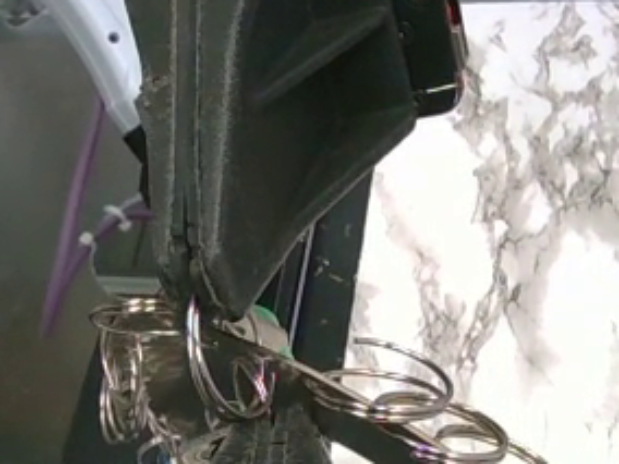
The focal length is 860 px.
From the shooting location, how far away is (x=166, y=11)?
0.472ft

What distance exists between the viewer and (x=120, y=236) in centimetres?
61.4

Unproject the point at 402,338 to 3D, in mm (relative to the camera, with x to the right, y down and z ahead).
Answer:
(57, 67, 528)

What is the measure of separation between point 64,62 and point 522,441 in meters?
0.497

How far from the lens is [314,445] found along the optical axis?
0.121 meters

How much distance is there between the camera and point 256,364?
146 mm

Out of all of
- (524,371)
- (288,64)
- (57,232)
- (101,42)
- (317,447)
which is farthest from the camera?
(57,232)

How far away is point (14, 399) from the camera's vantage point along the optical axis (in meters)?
0.542

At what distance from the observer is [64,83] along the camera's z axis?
0.723 m

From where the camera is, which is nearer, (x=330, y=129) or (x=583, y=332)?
(x=330, y=129)

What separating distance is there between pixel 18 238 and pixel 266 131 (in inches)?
20.51

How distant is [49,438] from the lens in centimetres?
52.0

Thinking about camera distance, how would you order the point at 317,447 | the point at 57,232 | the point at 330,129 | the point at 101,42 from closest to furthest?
the point at 317,447 → the point at 330,129 → the point at 101,42 → the point at 57,232

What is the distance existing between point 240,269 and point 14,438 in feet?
1.462

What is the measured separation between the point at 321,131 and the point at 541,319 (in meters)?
0.381

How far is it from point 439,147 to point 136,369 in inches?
19.46

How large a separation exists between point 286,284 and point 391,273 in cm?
6.9

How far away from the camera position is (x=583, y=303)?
1.712 ft

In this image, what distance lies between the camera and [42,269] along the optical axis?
23.77 inches

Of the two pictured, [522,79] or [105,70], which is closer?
[105,70]

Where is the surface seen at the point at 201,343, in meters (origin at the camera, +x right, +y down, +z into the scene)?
(-0.018, 0.019, 0.144)

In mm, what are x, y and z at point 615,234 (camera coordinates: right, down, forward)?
(196, 2, 550)

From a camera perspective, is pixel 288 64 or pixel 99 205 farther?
pixel 99 205
